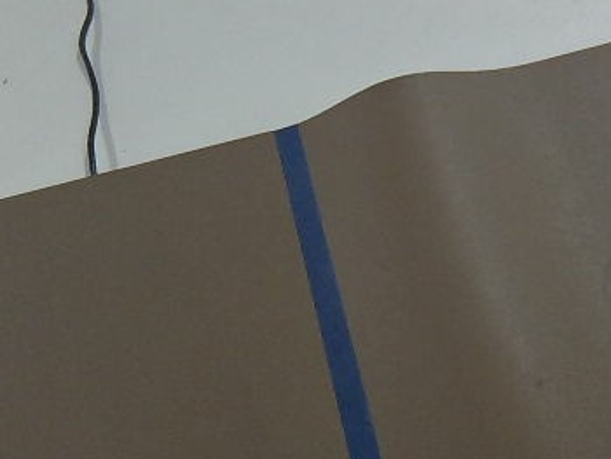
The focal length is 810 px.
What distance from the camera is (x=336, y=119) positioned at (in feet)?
1.101

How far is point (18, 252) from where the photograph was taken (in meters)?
0.330

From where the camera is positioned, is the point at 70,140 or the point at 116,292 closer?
the point at 116,292

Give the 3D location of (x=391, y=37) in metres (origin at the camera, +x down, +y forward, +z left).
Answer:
(-0.115, 0.500, -0.053)

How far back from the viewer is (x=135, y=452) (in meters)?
0.276

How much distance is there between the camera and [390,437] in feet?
0.857

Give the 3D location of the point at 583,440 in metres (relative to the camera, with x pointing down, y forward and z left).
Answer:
(0.067, 0.248, -0.089)

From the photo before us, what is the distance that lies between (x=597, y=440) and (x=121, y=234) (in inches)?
7.59

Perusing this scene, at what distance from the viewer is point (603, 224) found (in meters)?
0.289

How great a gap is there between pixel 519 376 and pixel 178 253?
0.136 m

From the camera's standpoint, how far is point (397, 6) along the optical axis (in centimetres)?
51.3

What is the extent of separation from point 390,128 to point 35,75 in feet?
0.960

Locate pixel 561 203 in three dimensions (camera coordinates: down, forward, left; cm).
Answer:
(-1.0, 29.6, -9.5)

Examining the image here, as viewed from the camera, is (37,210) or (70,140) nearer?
(37,210)

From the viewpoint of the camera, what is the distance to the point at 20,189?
48.7 cm

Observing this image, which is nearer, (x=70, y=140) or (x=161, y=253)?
(x=161, y=253)

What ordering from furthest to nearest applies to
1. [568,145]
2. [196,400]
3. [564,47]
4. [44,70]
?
[44,70] > [564,47] > [568,145] > [196,400]

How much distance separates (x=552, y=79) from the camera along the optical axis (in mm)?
328

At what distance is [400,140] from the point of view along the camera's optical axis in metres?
0.323

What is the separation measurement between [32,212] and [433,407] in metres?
0.181

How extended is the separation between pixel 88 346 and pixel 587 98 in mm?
213

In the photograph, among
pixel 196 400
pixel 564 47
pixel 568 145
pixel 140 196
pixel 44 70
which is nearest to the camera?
pixel 196 400

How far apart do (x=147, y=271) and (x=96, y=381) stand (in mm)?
46
